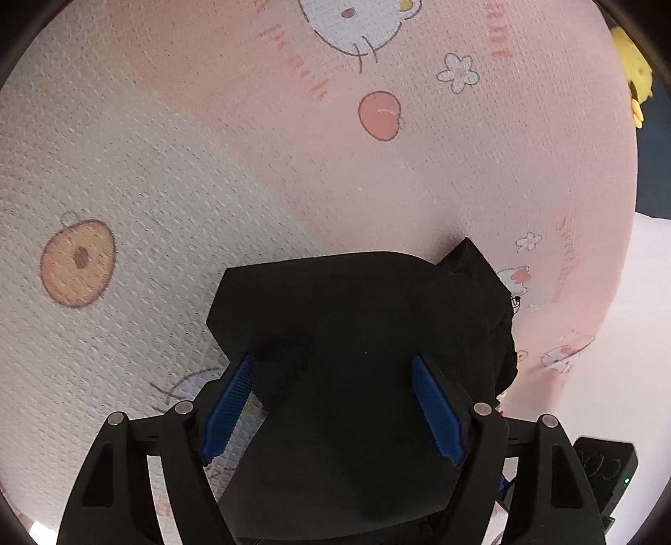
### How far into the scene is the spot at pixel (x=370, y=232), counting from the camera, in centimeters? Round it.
28 cm

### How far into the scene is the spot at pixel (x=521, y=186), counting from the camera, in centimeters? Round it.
30 cm

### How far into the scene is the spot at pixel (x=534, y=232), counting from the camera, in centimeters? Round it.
35 cm

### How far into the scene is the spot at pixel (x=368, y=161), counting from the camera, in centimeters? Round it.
28 cm

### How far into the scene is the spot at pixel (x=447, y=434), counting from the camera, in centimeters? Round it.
7 cm

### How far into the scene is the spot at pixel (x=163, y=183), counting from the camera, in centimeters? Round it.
15 cm

